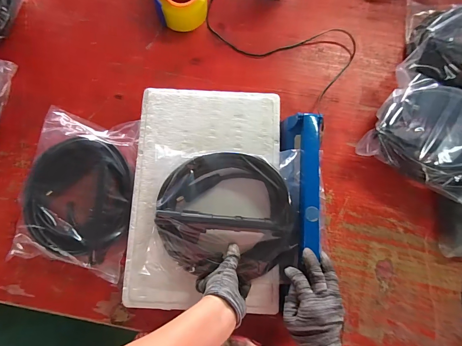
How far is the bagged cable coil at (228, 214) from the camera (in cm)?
51.6
